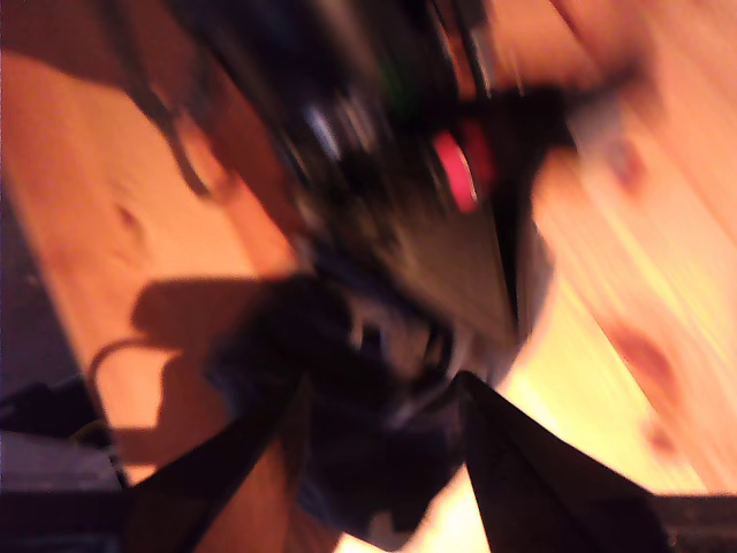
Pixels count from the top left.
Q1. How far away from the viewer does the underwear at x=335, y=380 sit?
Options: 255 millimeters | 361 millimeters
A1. 255 millimeters

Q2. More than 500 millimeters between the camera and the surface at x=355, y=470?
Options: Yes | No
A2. No

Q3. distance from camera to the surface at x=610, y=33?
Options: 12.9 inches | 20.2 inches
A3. 12.9 inches

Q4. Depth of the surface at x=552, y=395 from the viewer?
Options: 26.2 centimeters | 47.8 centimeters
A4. 26.2 centimeters

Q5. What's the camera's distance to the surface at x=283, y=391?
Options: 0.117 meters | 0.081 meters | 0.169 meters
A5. 0.117 meters

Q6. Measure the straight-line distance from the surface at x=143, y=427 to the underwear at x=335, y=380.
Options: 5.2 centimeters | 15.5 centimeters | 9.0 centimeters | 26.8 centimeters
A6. 9.0 centimeters

